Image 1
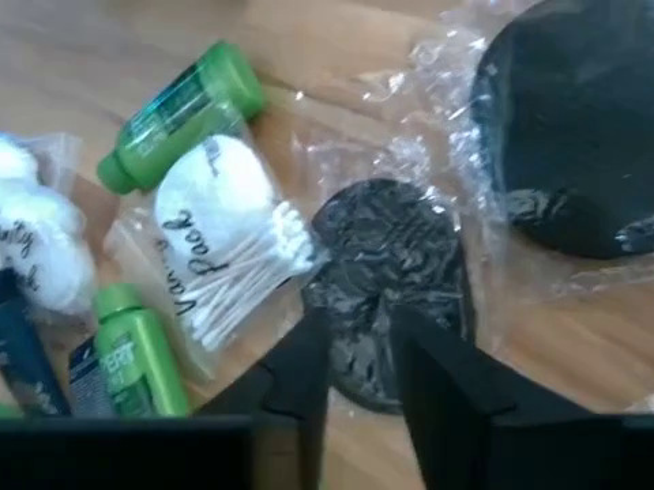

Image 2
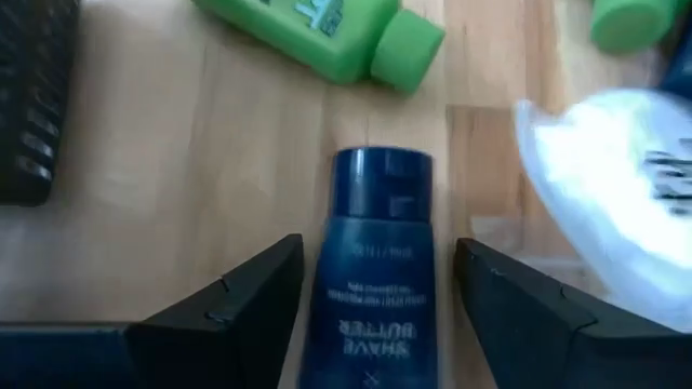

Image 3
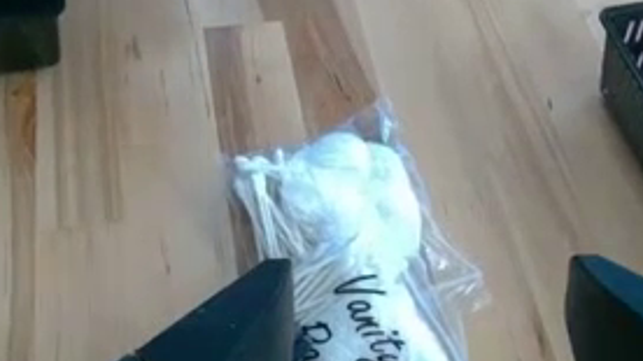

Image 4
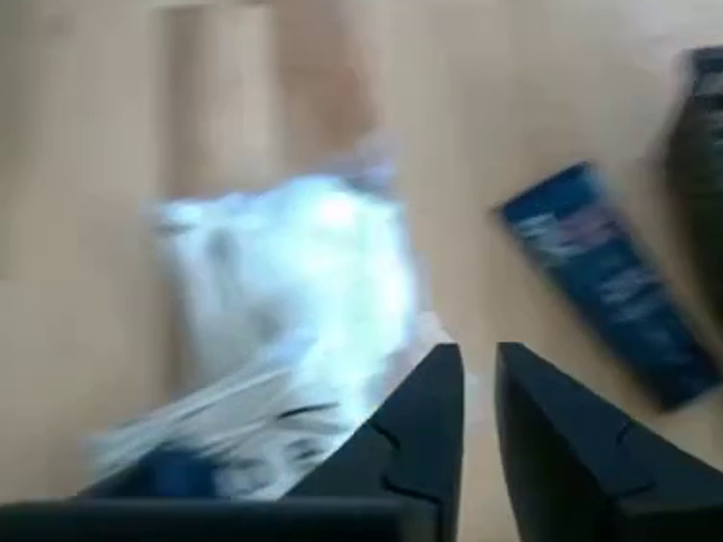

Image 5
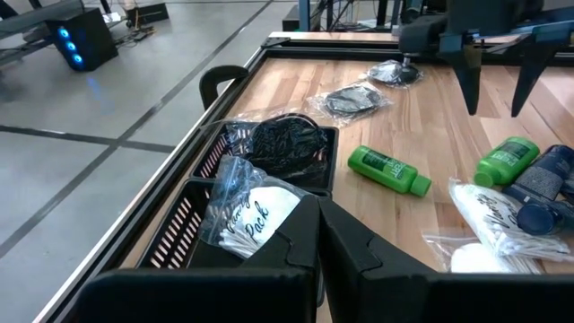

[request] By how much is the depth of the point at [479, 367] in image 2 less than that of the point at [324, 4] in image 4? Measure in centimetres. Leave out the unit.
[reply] 16.7
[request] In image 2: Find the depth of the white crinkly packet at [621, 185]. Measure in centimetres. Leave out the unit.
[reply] 8.2
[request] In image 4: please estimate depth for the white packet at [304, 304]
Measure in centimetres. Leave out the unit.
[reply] 20.6
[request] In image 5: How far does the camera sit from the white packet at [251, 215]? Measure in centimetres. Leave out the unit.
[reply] 28.4
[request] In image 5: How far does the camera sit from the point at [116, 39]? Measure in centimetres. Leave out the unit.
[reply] 397.0
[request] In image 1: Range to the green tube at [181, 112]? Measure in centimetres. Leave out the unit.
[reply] 20.6
